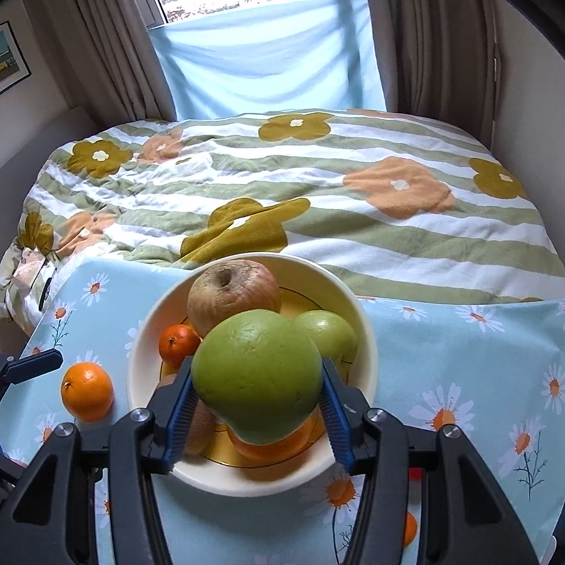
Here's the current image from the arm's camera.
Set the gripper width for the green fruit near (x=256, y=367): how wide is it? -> 4.8cm or so.
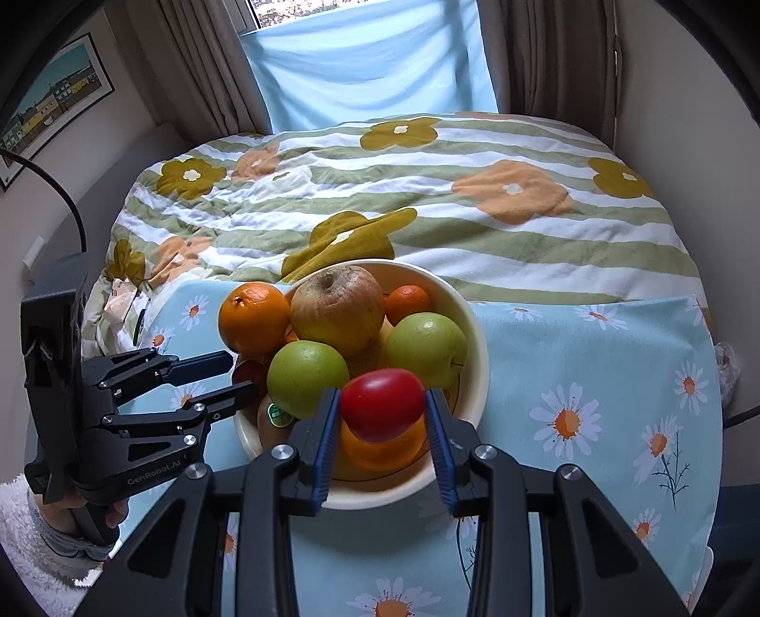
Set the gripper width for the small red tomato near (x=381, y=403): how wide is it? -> 3.4cm or so.
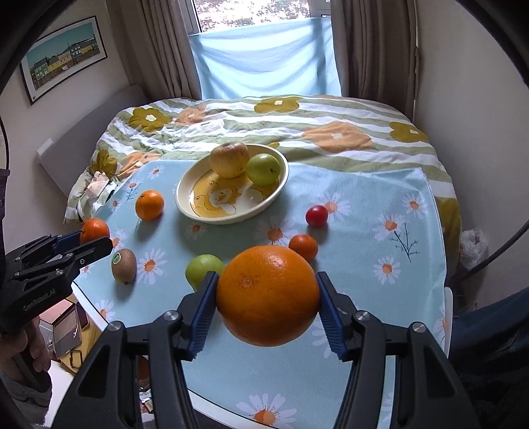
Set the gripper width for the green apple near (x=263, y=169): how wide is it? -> 5.3cm or so.
